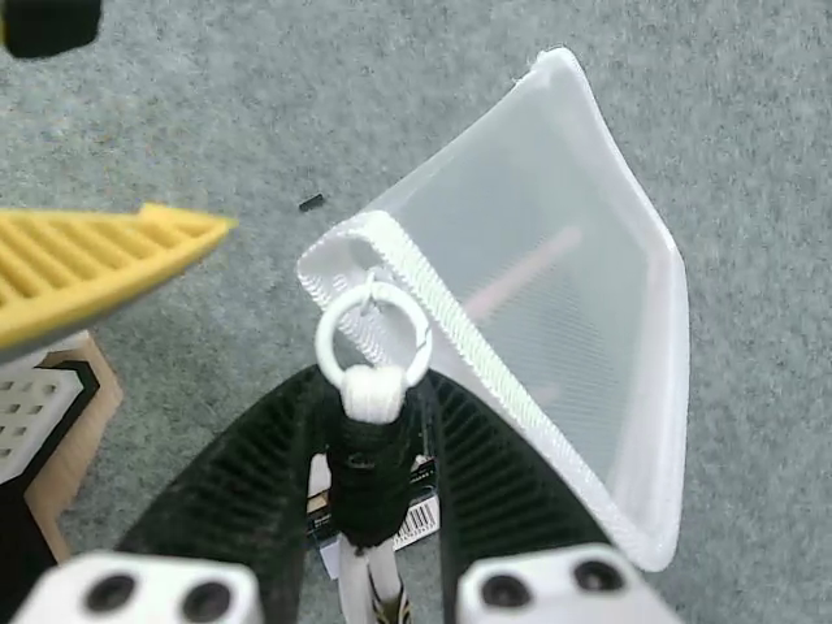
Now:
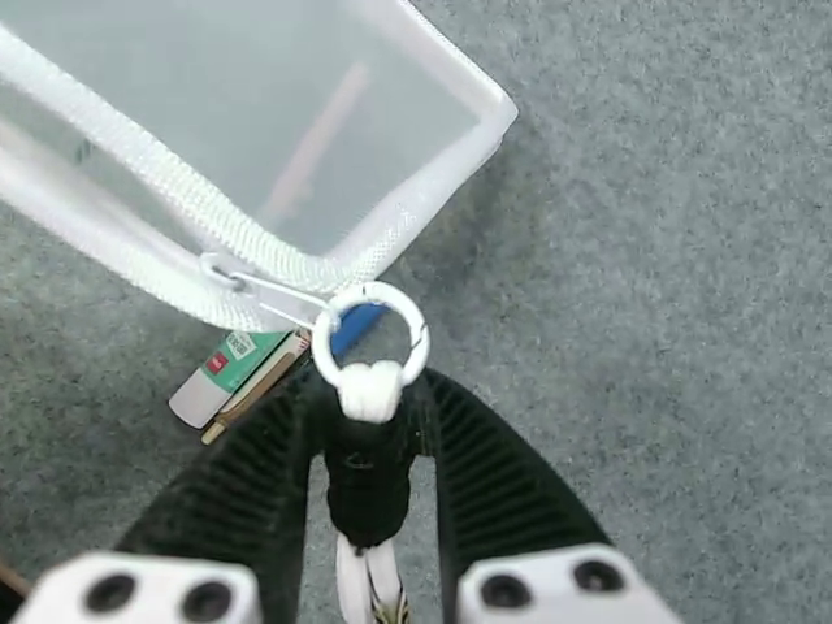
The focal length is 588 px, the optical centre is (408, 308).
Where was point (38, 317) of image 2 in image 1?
[204, 333]
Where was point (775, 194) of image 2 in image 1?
out of view
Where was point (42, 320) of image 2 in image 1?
[206, 336]
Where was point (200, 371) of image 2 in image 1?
hidden
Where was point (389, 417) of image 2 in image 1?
moved
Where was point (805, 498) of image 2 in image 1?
out of view
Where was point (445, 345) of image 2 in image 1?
hidden
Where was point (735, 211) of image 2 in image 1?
out of view
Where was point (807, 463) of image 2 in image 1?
out of view
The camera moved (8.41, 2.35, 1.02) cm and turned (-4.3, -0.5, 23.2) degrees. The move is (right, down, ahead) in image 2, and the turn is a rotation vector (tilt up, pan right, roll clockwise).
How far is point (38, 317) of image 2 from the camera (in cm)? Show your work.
Match in image 1: (204, 333)
Lens distortion: small
Without the rotation = (204, 333) rotated by (4.3, 0.5, -23.2) degrees = (228, 367)
Shift in x = 228 − 38 = 190 px
Pixels from centre = 228 − 408 = -180 px
Depth = (focal length × move right − pixels from centre × move ahead) / shift = (588 × 8.41 − (-180) × 1.02) / 190 = (4945.08 − (-183.6)) / 190 = 5128.68 / 190 = 27.0 cm
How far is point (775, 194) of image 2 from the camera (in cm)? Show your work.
Match in image 1: out of view, so can't triangulate
Estimated depth ≈ 32.0 cm
